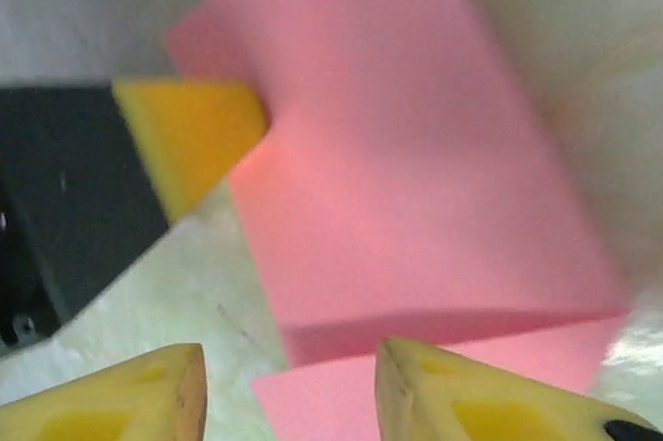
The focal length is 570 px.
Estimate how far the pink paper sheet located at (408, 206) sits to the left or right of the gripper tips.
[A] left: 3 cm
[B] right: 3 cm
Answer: [B]
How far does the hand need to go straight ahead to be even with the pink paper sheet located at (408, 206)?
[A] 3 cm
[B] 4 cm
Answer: [B]
